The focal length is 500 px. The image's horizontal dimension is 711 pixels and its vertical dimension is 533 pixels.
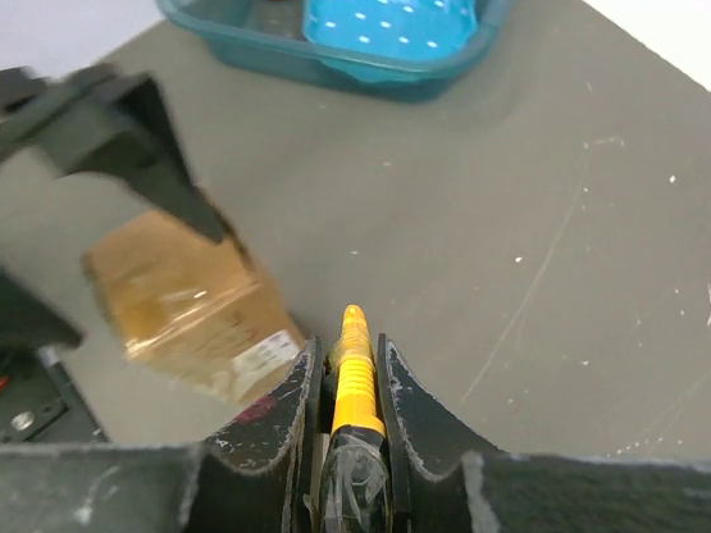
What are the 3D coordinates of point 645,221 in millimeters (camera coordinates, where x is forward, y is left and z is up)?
(496, -291, 46)

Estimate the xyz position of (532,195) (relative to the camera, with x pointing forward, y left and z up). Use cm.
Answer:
(51.4, -18.2, 7.3)

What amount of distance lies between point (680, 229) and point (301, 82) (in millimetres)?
436

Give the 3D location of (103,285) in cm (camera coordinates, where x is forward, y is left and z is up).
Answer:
(25.3, 12.7, -0.9)

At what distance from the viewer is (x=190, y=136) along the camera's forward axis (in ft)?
1.87

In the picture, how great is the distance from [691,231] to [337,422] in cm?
52.7

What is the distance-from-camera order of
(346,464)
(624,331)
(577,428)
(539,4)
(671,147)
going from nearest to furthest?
(346,464) → (577,428) → (624,331) → (671,147) → (539,4)

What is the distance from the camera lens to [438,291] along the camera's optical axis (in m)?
0.48

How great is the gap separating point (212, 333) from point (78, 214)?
0.37 m

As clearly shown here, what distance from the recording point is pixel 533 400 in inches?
17.31

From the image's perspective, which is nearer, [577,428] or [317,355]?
[317,355]

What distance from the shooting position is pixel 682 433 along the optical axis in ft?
1.38

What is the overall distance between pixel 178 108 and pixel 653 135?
0.53 m

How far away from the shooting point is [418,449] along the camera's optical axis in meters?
0.07

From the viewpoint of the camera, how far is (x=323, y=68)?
569mm

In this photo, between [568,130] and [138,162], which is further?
[568,130]

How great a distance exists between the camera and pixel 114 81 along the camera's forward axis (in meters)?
0.16

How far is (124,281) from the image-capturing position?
252 mm

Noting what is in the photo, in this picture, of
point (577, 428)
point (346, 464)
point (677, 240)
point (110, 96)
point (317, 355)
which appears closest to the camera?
point (346, 464)

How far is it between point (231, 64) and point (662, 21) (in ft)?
1.65

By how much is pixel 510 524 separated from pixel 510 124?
0.57 meters

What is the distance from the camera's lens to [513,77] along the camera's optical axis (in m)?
0.57

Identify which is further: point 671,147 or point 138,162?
point 671,147
